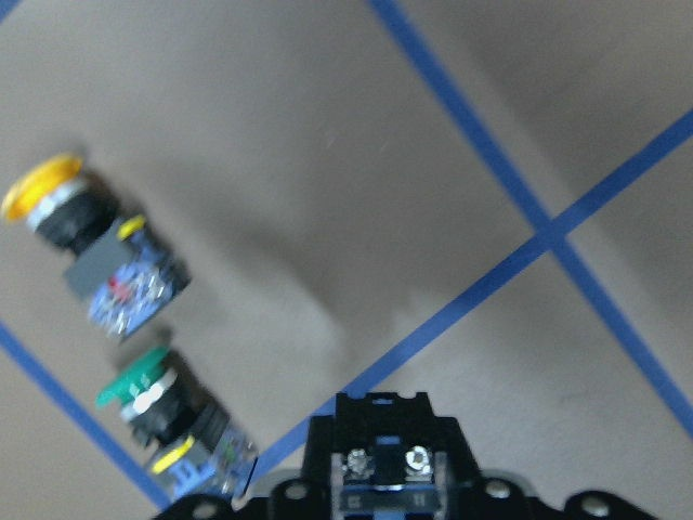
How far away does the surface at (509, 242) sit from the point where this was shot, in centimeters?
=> 23.8 cm.
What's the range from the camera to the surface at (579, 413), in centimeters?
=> 25.5 cm.
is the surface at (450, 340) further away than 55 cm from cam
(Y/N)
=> N.
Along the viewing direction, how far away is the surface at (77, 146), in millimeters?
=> 232 mm.
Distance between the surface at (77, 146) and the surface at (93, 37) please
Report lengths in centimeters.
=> 4.9 cm.
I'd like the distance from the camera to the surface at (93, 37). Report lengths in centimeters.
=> 22.3 cm.
